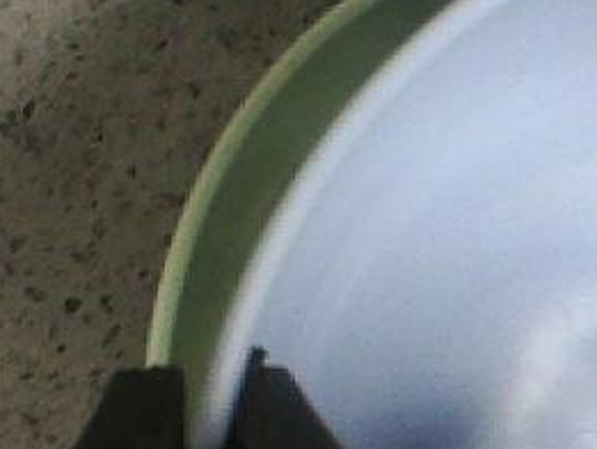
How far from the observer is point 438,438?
163 mm

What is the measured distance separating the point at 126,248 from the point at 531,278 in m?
0.07

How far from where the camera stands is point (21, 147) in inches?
7.57

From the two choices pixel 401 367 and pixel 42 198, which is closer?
pixel 401 367

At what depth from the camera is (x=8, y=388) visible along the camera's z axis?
192mm

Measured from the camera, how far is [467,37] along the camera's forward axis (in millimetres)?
127

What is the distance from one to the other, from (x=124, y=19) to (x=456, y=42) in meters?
0.09

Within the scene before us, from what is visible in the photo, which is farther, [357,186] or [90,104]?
[90,104]

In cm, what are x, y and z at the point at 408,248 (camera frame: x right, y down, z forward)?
(1.5, 0.3, 15.4)

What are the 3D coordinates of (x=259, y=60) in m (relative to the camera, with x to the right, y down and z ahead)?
(-0.007, -0.030, 0.204)

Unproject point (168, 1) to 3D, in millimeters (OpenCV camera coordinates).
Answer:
(-23, -40, 199)

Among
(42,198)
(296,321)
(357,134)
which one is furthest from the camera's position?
(42,198)

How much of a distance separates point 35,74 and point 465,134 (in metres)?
0.08

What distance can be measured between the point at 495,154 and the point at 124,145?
0.238ft

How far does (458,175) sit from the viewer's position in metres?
0.15

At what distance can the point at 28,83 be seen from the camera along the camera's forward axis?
192mm

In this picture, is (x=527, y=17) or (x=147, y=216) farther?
(x=147, y=216)

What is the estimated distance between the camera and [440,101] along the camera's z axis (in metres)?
0.14

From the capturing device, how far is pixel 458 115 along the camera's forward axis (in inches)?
5.64

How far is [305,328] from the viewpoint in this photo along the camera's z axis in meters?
0.15

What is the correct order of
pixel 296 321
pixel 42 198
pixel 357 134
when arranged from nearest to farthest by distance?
pixel 357 134 → pixel 296 321 → pixel 42 198
